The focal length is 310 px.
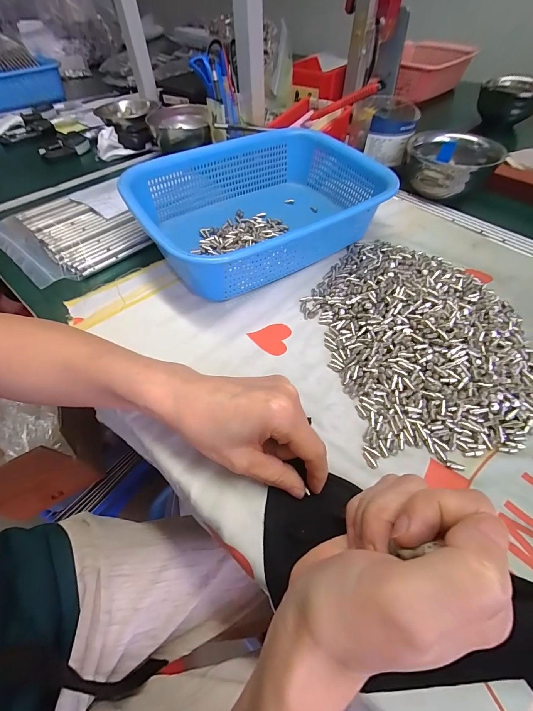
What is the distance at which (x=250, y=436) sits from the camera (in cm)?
18.7

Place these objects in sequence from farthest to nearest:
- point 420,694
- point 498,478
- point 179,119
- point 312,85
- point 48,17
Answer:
point 48,17 > point 312,85 > point 179,119 > point 498,478 > point 420,694

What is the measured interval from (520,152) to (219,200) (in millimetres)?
542

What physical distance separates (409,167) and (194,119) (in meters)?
0.40

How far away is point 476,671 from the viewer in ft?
0.50

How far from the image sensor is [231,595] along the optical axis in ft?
1.30

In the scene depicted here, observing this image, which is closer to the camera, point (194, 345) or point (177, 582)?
point (194, 345)

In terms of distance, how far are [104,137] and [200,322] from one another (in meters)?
0.49

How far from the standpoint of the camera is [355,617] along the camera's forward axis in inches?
4.06

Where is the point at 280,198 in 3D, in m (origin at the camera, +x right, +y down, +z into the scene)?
(0.022, -0.238, 0.471)

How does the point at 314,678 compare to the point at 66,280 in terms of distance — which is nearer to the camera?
the point at 314,678

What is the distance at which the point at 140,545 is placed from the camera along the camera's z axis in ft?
1.24

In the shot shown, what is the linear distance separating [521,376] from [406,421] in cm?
10.9

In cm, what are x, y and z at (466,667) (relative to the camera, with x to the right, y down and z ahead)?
(10.0, 15.6, 15.5)

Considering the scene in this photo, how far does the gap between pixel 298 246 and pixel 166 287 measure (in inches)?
6.42

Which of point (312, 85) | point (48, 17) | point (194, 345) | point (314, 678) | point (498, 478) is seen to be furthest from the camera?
point (48, 17)

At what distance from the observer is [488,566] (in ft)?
0.31

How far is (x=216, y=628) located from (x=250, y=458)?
350mm

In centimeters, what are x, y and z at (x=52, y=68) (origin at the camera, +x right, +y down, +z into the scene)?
(-56.1, -74.9, 81.0)

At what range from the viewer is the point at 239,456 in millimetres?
193

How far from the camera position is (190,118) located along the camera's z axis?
0.58 m

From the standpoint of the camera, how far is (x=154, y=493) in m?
0.86
